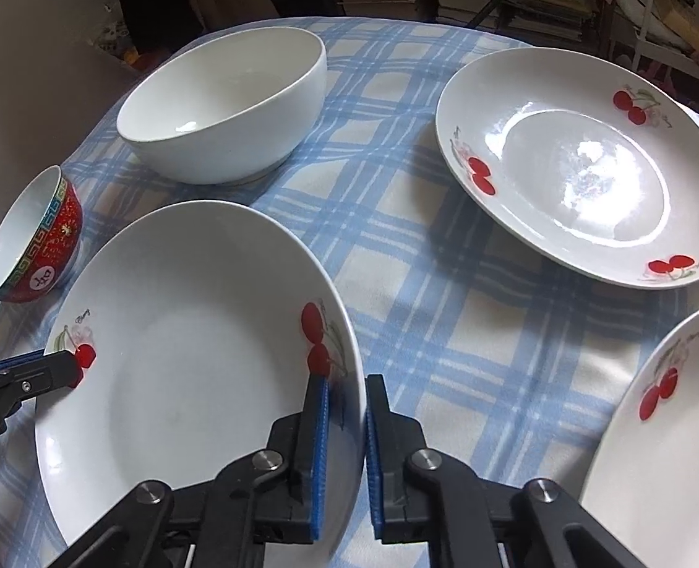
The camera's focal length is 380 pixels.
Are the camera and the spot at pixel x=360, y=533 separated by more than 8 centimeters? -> yes
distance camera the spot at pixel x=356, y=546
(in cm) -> about 12.9 centimeters
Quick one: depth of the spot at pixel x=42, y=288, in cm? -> about 20.4 centimeters
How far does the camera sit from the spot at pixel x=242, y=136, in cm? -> about 17.4 centimeters
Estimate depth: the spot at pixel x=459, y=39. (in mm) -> about 266 millimeters
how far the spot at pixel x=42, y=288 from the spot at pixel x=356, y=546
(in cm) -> about 25.3 centimeters
